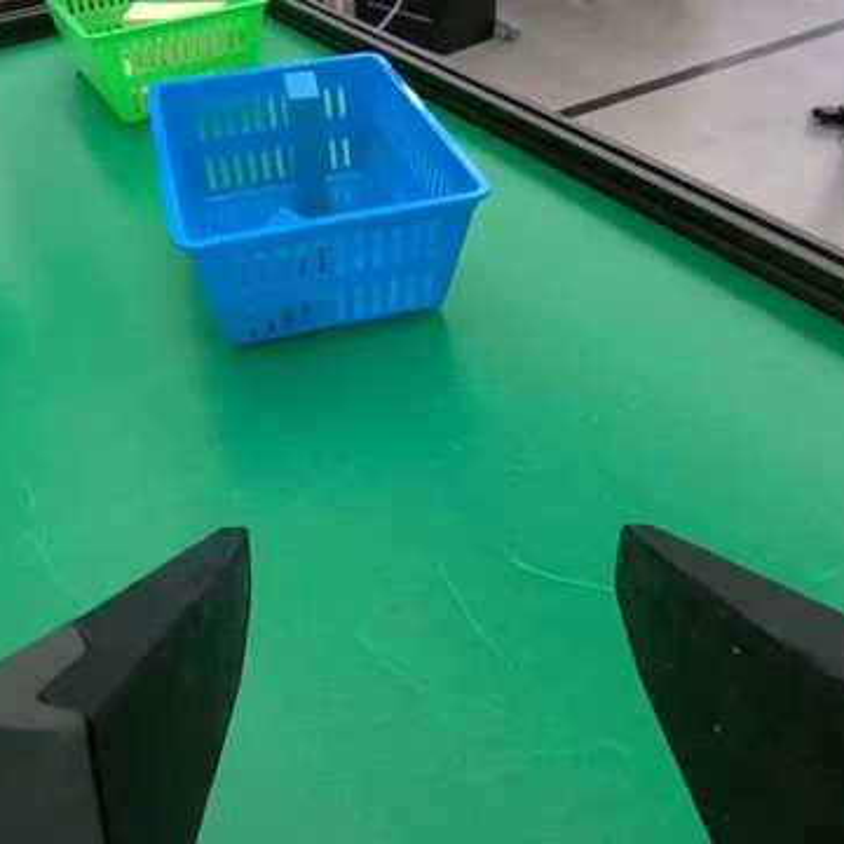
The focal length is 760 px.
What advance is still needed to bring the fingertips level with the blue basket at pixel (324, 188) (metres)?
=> 0.277 m
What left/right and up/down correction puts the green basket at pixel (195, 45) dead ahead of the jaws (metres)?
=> left: 0.104 m, up: 0.109 m
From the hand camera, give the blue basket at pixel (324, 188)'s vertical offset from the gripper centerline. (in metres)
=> up: 0.035 m
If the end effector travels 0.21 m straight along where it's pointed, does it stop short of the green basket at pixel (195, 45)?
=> yes
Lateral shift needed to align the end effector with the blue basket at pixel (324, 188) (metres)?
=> left: 0.025 m
